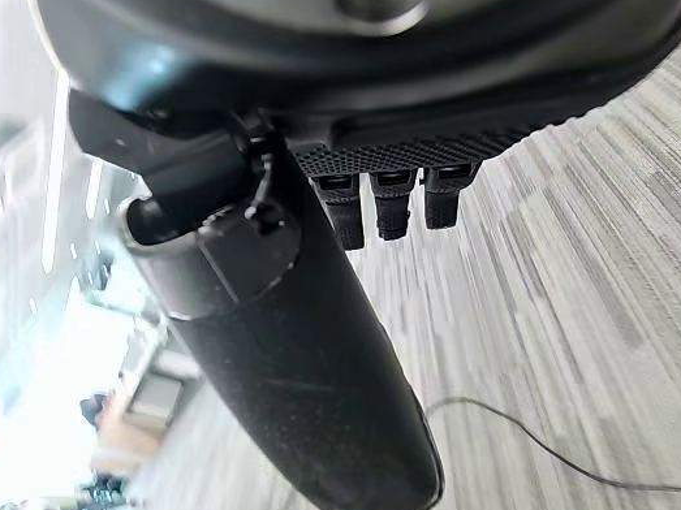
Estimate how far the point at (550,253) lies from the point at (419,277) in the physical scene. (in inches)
About 19.2 inches.
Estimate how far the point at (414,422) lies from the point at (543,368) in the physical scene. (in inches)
About 34.7 inches.
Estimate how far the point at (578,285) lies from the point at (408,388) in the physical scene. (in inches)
About 35.9 inches.
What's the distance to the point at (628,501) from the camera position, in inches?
About 23.7 inches.
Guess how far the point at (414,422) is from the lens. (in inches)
About 3.0 inches.
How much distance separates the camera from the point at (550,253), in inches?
About 37.0 inches.
